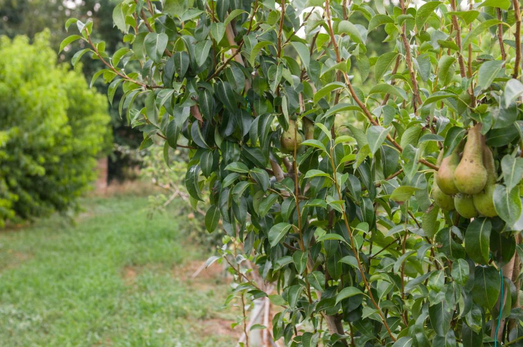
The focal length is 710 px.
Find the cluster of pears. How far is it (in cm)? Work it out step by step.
Position in the image: (466, 178)
Opposite edges: (461, 214), (478, 123)
Apparent size = √((478 - 461)² + (214 - 123)²) = 93 px
Actual size ≈ 15.0 cm
Depth = focal length × actual size / apparent size = 710 × 15.0 / 93 = 114.5 cm
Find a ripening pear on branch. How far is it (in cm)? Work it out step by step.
Position in the image: (489, 186)
Opposite edges: (485, 215), (489, 149)
Apparent size = √((489 - 485)² + (215 - 149)²) = 66 px
Actual size ≈ 10.6 cm
Depth = focal length × actual size / apparent size = 710 × 10.6 / 66 = 114.0 cm
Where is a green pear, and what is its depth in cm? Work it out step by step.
Position in the image: (472, 164)
Opposite edges: (467, 194), (478, 123)
Apparent size = √((478 - 467)² + (194 - 123)²) = 72 px
Actual size ≈ 11.3 cm
Depth = focal length × actual size / apparent size = 710 × 11.3 / 72 = 111.4 cm
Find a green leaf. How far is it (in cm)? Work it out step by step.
Position in the image: (478, 240)
Opposite edges: (477, 262), (479, 218)
Apparent size = √((479 - 477)² + (262 - 218)²) = 44 px
Actual size ≈ 7.3 cm
Depth = focal length × actual size / apparent size = 710 × 7.3 / 44 = 117.8 cm
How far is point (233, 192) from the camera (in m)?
1.469
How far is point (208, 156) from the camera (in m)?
1.529
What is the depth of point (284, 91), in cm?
148.3
